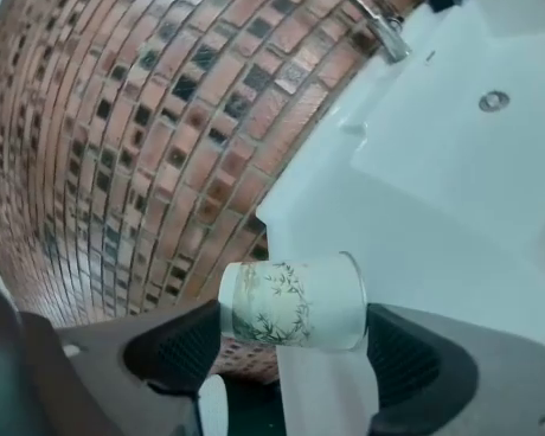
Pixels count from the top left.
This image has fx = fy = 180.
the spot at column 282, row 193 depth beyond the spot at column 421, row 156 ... 24.3 centimetres
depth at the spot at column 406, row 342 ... 4.7 centimetres
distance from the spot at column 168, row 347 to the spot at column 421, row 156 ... 27.7 centimetres
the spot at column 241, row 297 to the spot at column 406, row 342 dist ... 7.6 centimetres
